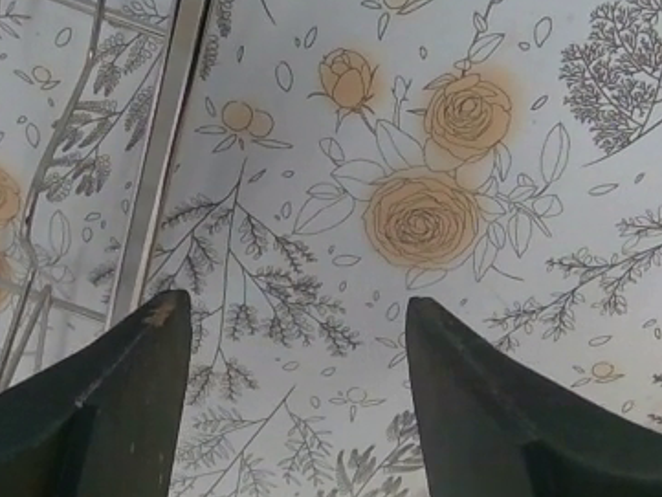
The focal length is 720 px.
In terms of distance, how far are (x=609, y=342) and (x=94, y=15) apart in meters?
0.211

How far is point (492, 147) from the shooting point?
0.232 meters

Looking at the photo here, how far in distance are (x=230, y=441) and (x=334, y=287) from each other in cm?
9.8

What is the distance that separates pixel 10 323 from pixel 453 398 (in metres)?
0.245

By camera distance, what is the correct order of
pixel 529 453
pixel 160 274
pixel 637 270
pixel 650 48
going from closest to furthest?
pixel 529 453, pixel 650 48, pixel 637 270, pixel 160 274

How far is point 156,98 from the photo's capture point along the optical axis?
0.770ft

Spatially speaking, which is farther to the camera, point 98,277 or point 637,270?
point 98,277

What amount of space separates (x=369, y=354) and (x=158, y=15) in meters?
0.147

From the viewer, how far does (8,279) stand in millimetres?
283

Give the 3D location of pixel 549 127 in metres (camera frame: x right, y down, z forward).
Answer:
(0.068, -0.038, 0.226)

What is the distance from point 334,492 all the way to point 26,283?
6.38 inches

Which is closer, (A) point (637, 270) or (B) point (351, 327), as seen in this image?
(A) point (637, 270)

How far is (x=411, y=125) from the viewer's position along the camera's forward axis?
231 mm

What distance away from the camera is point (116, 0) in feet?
0.718

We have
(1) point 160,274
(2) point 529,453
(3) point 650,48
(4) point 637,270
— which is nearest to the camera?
(2) point 529,453

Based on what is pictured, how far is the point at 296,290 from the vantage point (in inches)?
10.64

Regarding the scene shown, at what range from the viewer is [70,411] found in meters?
0.084

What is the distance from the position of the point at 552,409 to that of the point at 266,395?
0.223 m

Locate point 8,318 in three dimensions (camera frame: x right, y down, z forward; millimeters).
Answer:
(-134, 29, 295)

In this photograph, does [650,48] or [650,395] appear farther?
[650,395]

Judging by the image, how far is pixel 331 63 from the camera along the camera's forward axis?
22.2 cm

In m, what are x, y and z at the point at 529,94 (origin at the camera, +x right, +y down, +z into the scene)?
(0.061, -0.047, 0.221)

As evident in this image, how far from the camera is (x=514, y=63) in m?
0.217
